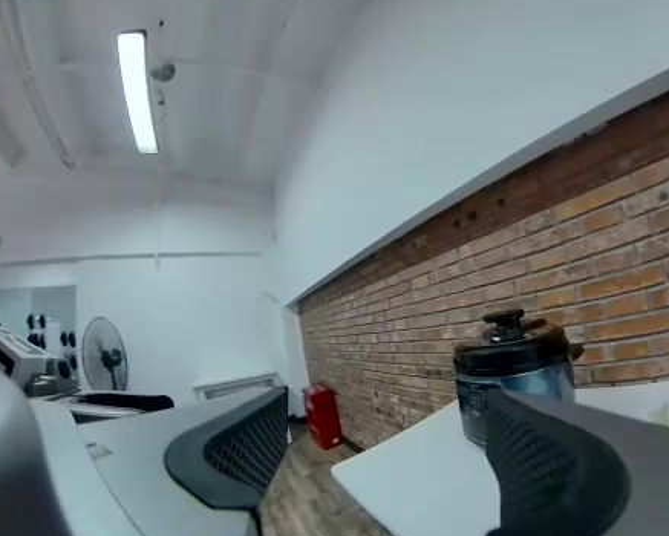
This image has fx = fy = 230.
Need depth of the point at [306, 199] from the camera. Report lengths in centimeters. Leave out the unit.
189.2

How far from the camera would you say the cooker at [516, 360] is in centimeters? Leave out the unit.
29.3

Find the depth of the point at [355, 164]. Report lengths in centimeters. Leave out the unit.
119.1

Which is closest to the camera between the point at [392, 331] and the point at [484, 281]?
point at [484, 281]

